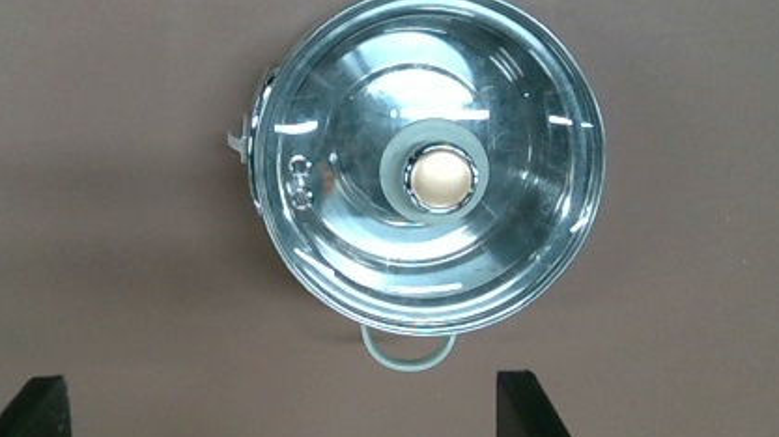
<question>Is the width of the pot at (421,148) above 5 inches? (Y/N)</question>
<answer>Y</answer>
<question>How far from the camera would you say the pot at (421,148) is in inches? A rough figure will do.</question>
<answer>19 inches</answer>
